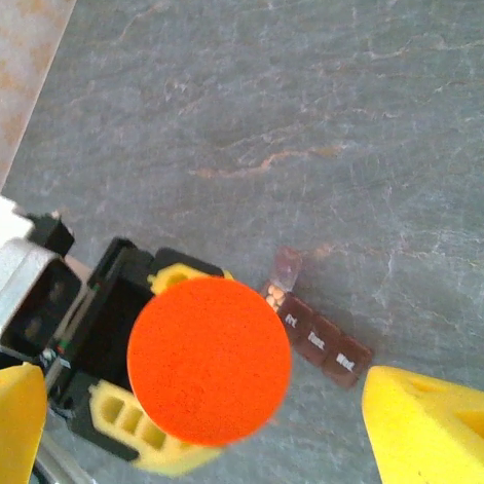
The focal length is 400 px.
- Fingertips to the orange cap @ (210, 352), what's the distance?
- 30 millimeters in a straight line.
